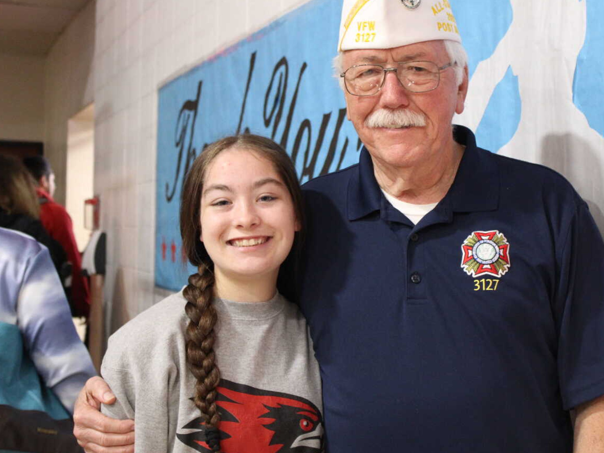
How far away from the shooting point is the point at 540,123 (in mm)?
1372

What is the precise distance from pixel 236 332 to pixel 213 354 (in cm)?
8

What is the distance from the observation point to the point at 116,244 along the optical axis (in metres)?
4.73

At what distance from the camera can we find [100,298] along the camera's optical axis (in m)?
4.84

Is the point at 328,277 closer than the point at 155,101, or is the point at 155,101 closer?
the point at 328,277

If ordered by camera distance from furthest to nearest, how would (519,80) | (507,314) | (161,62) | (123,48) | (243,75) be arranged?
(123,48) > (161,62) > (243,75) > (519,80) > (507,314)

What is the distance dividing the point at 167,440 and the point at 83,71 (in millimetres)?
5147

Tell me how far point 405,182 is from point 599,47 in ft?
1.27

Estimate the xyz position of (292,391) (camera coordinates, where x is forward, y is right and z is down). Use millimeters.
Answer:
(1242, -15, 273)

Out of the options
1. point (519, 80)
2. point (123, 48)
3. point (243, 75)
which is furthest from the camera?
point (123, 48)

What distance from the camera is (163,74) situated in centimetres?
370

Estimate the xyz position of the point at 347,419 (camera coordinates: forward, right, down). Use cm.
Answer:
(121, 7, 31)

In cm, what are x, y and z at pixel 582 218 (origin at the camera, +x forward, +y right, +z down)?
(117, 44, -1)

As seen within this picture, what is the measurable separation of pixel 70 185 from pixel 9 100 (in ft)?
5.55

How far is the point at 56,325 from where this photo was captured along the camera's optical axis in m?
1.58

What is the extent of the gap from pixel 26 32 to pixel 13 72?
1.14 metres

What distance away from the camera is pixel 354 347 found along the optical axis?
4.04 ft

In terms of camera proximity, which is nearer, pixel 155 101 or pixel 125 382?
pixel 125 382

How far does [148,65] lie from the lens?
157 inches

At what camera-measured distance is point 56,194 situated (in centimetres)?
760

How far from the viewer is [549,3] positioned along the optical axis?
1.33 m

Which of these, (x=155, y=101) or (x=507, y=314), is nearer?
(x=507, y=314)

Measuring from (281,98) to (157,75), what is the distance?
5.18ft
